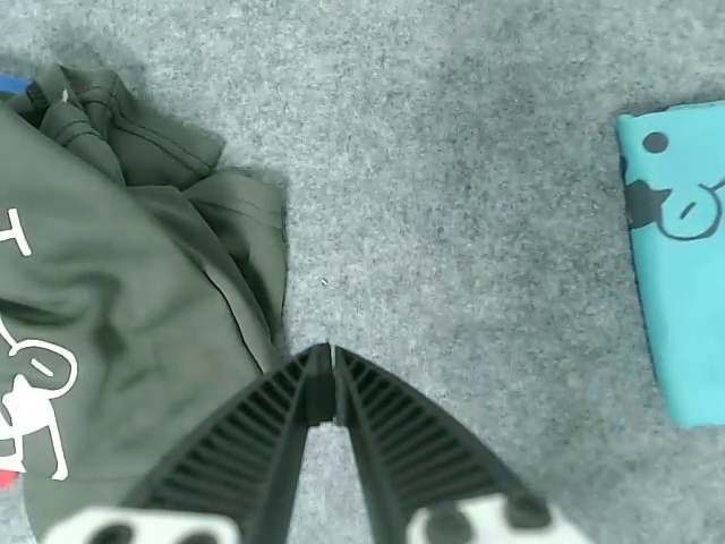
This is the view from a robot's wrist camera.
Query: So how far away from us is the green shirt seen at (125, 295) in this picture?
Result: 22.0 centimetres
Query: What's the distance to the spot at (380, 333) from the camera position?
Result: 26.7 centimetres
Query: Check whether the distance from the camera to the spot at (613, 34) is below 14 centimetres. Answer yes or no.
Result: no
Query: So how far away from us is the spot at (451, 288) in this picture?
Result: 26.4 centimetres
Query: What's the depth of the spot at (104, 373) in this frame?
Result: 21.8 centimetres
Query: From where this photo was taken, how far away is the spot at (510, 410)?
Result: 26.7 centimetres
Query: quick q: the spot at (112, 113) under 9.7 centimetres from the cam? Answer yes or no.
Result: no
